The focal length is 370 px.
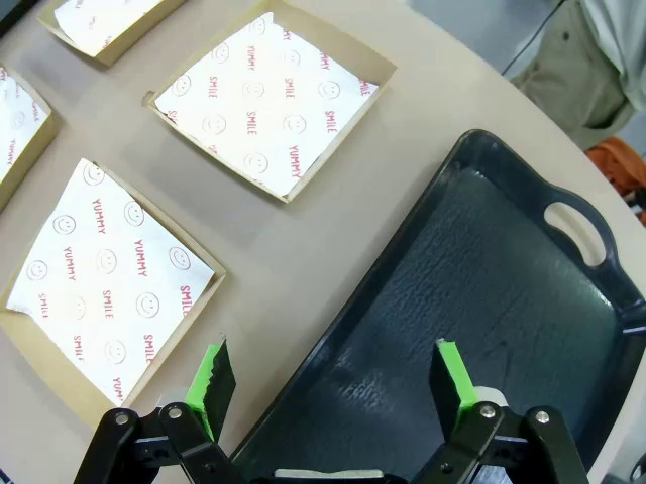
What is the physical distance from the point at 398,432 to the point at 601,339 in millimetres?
221

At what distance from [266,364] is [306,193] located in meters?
0.124

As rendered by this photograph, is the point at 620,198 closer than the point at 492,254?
No

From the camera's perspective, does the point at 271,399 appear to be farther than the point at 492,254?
No

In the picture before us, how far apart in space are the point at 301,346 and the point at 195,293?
0.266 feet

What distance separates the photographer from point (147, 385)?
0.224 meters

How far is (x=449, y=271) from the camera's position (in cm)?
26.1

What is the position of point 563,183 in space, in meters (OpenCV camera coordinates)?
(0.233, -0.066, 0.298)

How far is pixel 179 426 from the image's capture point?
8.2 centimetres

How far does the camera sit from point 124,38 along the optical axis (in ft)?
0.809

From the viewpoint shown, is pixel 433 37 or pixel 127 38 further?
pixel 433 37

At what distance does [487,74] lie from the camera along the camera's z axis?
307mm

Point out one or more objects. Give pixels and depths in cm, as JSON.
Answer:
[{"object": "bare dark tray", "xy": [483, 292], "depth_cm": 26.2}]

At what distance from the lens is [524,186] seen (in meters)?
0.273

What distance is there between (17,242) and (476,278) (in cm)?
37.1

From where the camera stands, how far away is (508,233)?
27.5 cm

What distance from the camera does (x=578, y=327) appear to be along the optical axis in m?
0.271

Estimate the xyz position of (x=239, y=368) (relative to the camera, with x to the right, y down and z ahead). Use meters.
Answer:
(-0.057, 0.080, 0.235)
